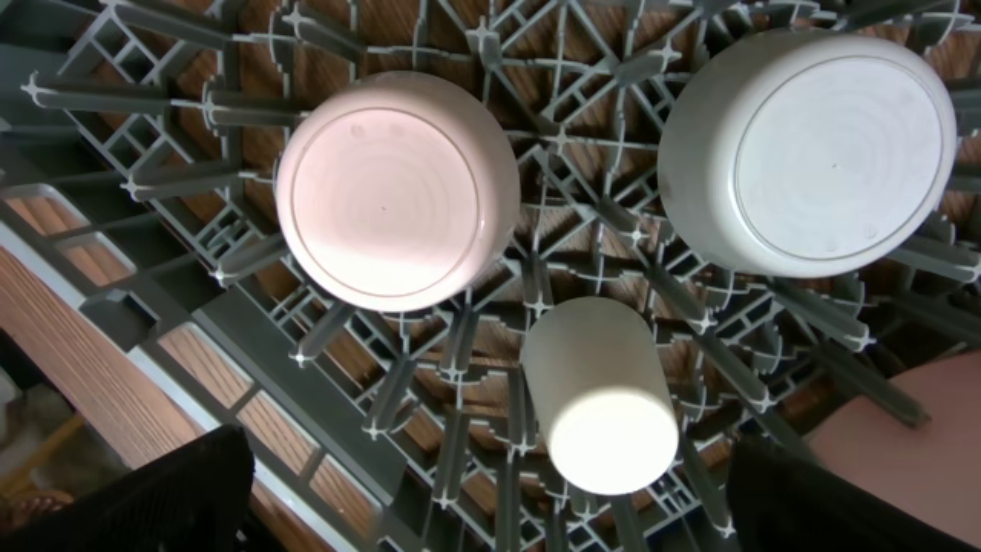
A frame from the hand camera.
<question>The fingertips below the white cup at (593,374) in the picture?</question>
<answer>Yes.</answer>
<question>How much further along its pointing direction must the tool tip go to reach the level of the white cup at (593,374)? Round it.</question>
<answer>10 centimetres or so.</answer>
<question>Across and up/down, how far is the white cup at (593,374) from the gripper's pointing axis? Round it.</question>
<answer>It's 4 centimetres right and 6 centimetres down in the gripper's frame.</answer>
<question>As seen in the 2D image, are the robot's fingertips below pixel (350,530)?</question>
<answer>No.</answer>
